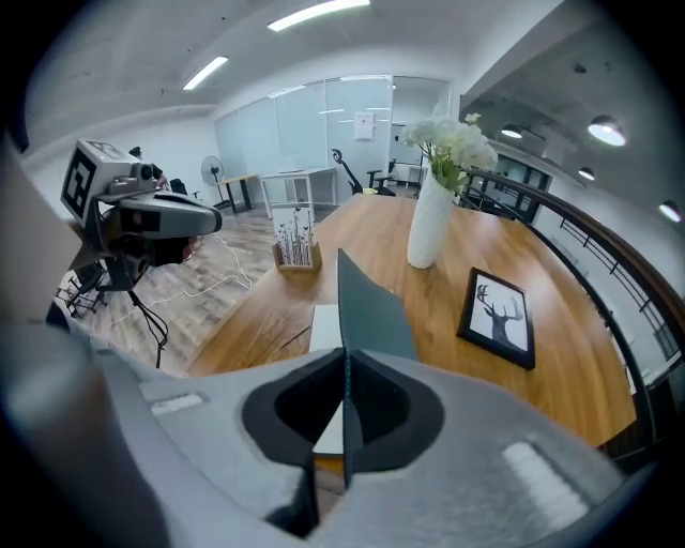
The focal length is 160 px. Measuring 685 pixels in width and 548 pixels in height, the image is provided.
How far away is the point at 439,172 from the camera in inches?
8.92

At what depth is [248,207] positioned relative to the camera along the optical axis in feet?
11.447

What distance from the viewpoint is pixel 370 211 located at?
2.126ft

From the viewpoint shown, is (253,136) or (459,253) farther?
(253,136)

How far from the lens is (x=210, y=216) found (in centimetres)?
12.7

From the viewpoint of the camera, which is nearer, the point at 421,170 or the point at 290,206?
the point at 290,206

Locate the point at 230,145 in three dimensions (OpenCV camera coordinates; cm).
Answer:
(-302.3, -329.9, 308.0)

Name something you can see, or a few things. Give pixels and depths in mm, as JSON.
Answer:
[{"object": "white pages", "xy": [323, 326], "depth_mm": 247}]

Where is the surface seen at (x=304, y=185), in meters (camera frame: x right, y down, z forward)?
(-0.885, -1.830, 3.216)

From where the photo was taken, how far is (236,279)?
1509 mm

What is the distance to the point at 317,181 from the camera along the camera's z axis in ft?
9.989

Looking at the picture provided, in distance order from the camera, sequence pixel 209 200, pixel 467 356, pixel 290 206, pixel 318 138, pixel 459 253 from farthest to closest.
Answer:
1. pixel 209 200
2. pixel 318 138
3. pixel 459 253
4. pixel 290 206
5. pixel 467 356

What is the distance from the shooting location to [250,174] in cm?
328.8

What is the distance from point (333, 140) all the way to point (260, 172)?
1.979 meters

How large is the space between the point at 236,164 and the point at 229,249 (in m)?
3.119

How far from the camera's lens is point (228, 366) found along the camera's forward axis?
0.629ft

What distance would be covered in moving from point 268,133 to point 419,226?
4239 millimetres

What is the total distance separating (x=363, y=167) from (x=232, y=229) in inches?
105.47
